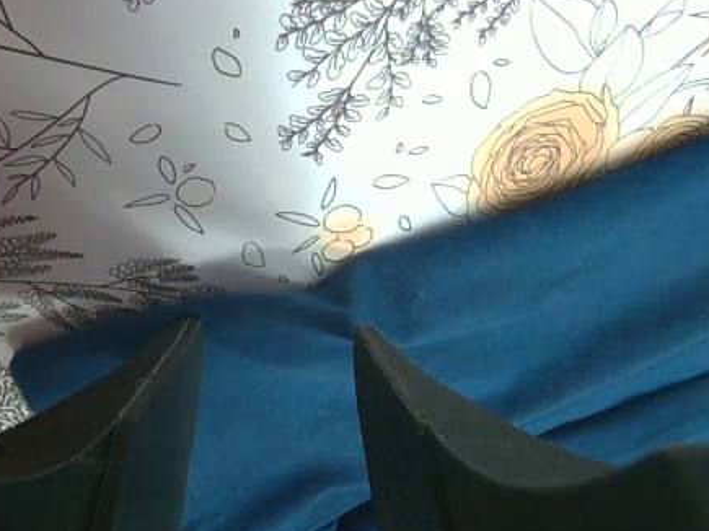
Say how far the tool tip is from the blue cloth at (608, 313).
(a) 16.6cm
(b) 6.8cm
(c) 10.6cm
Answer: c
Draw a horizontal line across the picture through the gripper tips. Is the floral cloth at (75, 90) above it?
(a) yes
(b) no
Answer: a
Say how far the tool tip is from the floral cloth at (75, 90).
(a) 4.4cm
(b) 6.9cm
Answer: b
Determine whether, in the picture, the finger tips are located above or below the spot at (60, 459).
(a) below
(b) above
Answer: b
